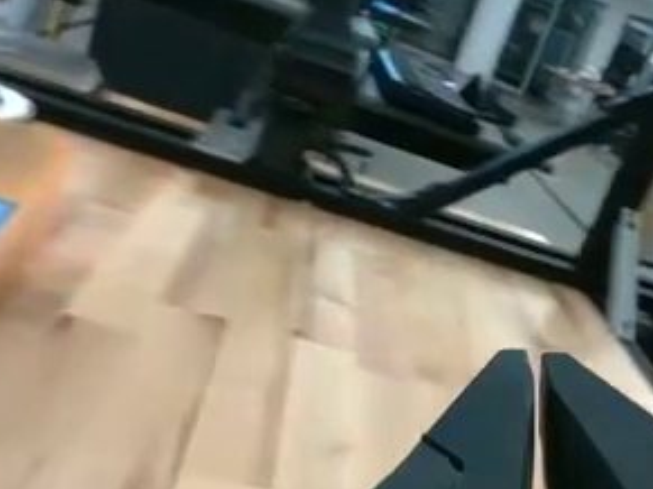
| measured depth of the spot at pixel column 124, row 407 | 32.1 centimetres |
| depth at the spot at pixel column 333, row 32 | 69.0 centimetres |
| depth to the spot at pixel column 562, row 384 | 8.8 centimetres |
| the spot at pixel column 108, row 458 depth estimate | 29.4 centimetres |
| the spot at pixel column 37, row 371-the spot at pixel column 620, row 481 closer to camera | the spot at pixel column 620, row 481 |
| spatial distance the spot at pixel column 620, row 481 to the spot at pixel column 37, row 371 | 30.2 centimetres |
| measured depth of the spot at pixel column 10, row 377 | 32.0 centimetres |
